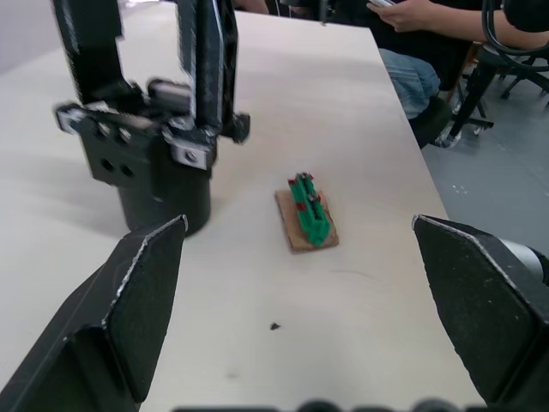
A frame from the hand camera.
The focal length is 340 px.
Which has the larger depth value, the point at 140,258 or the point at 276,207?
the point at 276,207

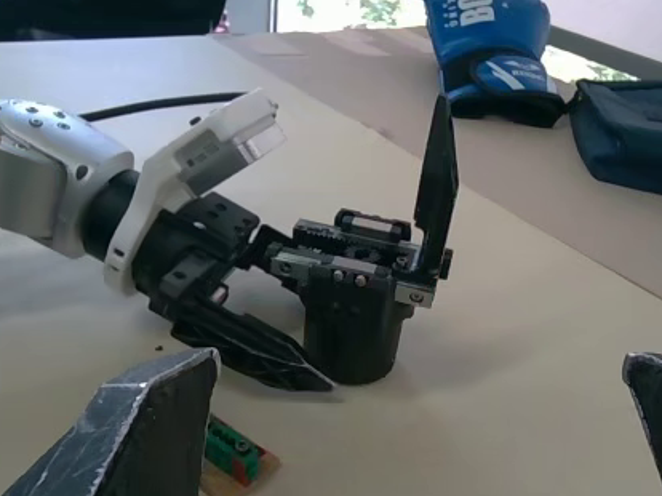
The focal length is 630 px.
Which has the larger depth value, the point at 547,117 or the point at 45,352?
the point at 547,117

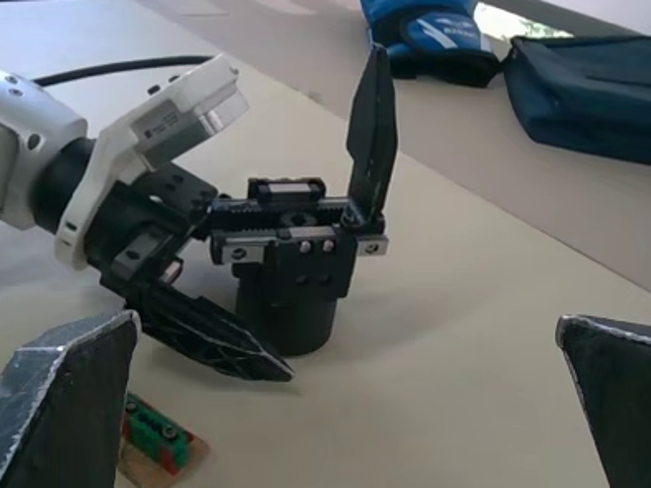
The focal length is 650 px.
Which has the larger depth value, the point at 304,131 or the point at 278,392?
the point at 304,131

